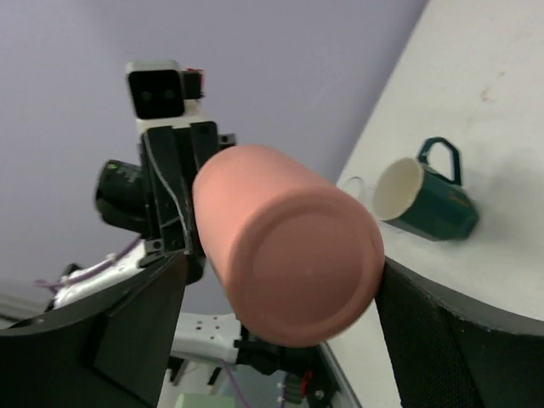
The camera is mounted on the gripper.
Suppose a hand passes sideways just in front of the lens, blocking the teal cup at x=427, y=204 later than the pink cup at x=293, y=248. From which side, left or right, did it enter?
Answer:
left
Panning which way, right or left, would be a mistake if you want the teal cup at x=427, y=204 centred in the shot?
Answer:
left
